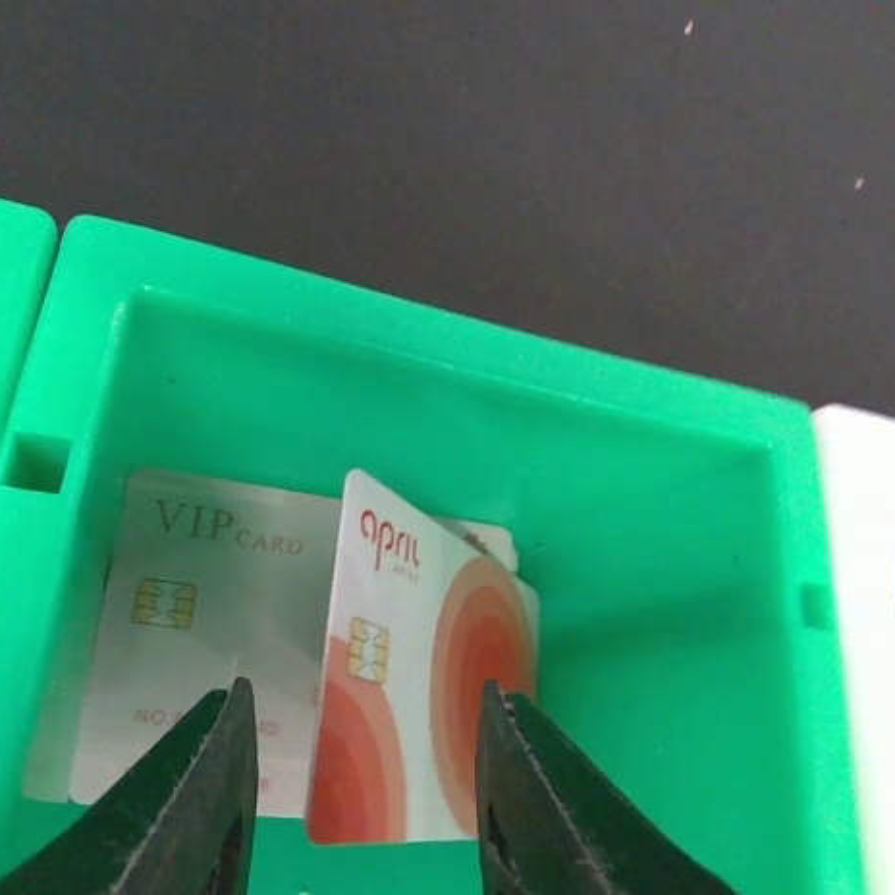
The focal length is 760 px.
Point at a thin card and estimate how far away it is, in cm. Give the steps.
Position in the image: (431, 618)
Endpoints: (413, 840), (444, 529)
Size in pixels = √((444 − 413)² + (840 − 529)²) = 313 px
True size ≈ 5.3 cm
Distance from the camera = focal length × true size ÷ size in pixels = 760 × 5.3 ÷ 313 = 12.9 cm
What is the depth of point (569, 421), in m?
0.119
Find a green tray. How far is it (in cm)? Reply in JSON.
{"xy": [654, 492], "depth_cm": 14.1}
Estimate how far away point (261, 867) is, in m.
0.149
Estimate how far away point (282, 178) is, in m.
0.207
